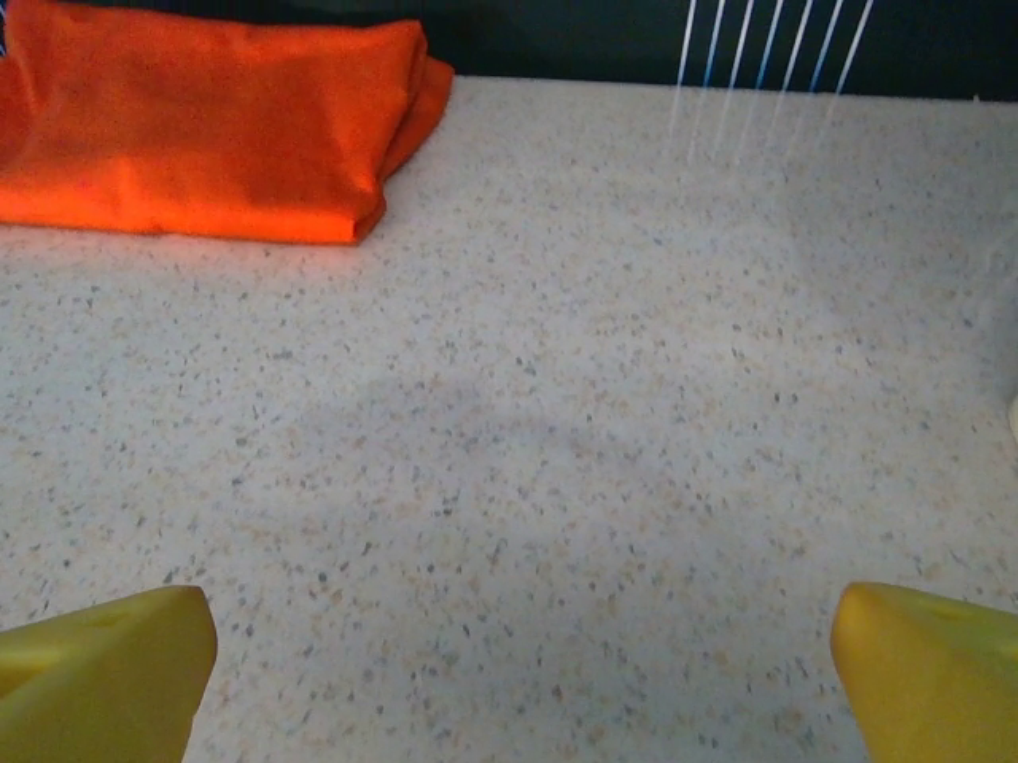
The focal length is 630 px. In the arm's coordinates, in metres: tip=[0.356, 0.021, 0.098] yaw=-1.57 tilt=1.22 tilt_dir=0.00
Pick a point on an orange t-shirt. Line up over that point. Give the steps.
Orange t-shirt: at (205, 137)
Where the gripper would land: below the image
Offset right in the image: about -0.159 m
Offset up in the image: about 0.272 m
Image right, in the arm's axes = (cos(yaw), sin(yaw)) = (cos(-1.57), sin(-1.57)) = (0.001, -1.000)
Image up, in the arm's axes = (-sin(yaw), cos(yaw)) = (1.000, 0.001)
Move = offset right * image right + offset up * image up = -0.159 * (0.001, -1.000) + 0.272 * (1.000, 0.001) = (0.272, 0.159) m
Goal = tip + move = (0.356, 0.021) + (0.272, 0.159) = (0.628, 0.180) m
Length of the move = sqrt(0.272^2 + 0.159^2) = 0.315 m
Lined up before the move (within 0.02 m)? 0.315 >= 0.02, so no
